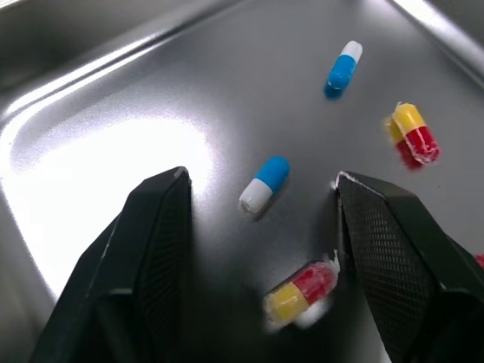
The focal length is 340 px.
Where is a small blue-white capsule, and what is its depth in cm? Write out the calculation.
Position in the image: (271, 176)
Endpoints: (246, 209), (285, 158)
Apparent span = sqrt((285 - 246)^2 + (209 - 158)^2) = 64 px
True span ≈ 2.0 cm
Depth = focal length * true span / apparent span = 340 * 2.0 / 64 = 10.6 cm
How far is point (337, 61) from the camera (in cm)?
12.3
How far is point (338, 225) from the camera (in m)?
0.103
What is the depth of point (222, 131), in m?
0.114
